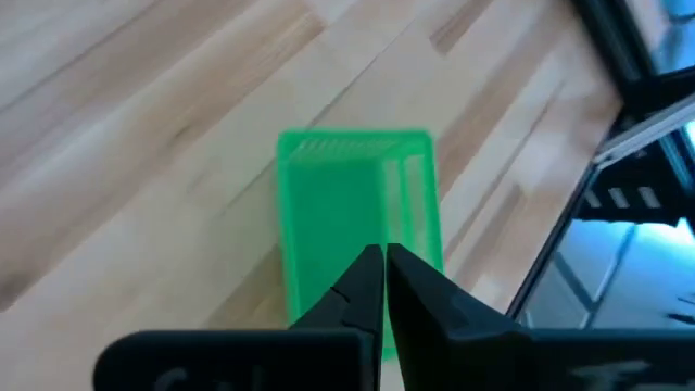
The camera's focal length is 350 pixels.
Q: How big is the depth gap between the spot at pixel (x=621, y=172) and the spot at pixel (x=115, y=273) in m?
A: 0.34
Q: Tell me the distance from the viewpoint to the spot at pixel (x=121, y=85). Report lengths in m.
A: 0.21
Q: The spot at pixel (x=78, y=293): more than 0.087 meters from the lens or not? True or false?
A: True
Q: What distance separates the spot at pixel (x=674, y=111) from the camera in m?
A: 0.41
